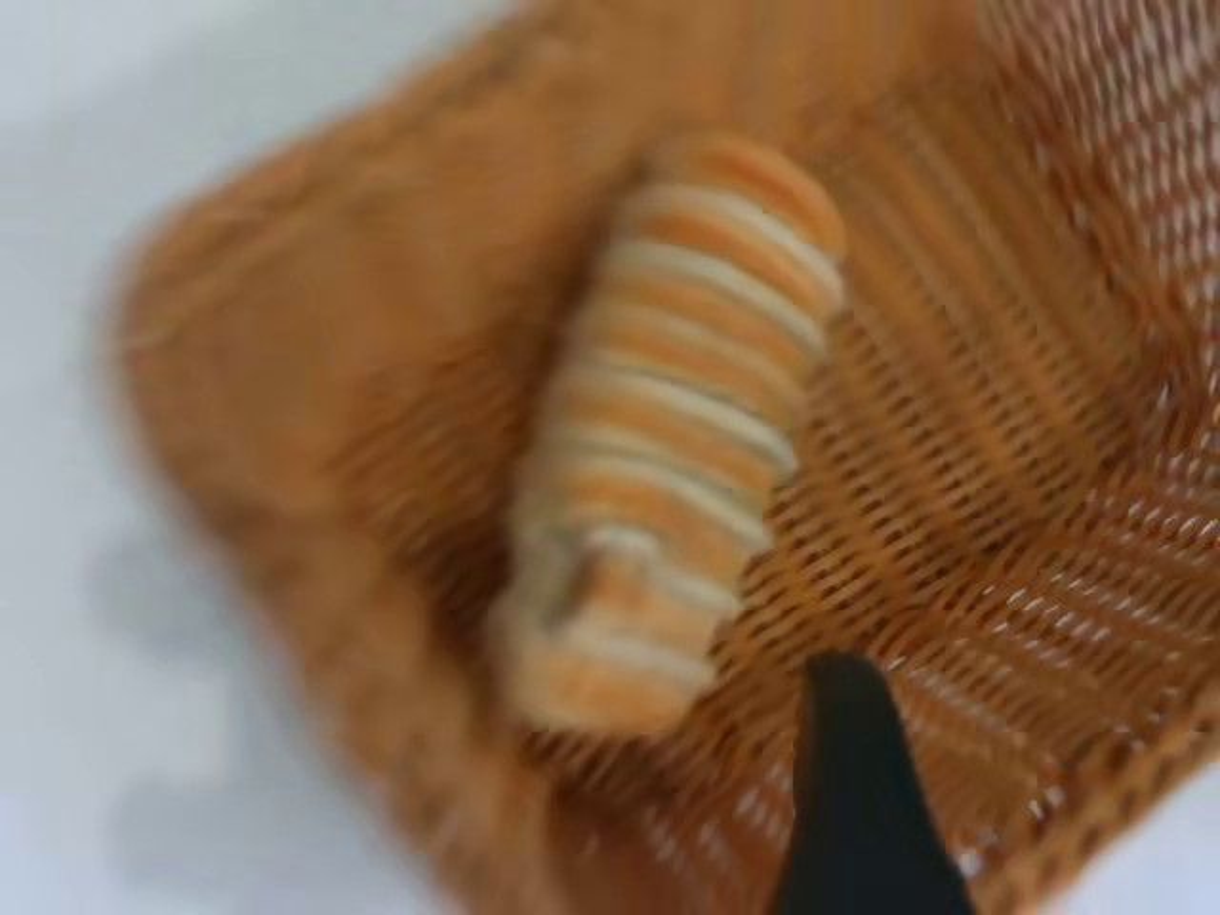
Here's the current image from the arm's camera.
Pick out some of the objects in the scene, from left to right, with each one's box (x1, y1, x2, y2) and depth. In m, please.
brown wicker basket: [122, 0, 1220, 915], 0.344 m
striped bread roll: [492, 135, 846, 734], 0.263 m

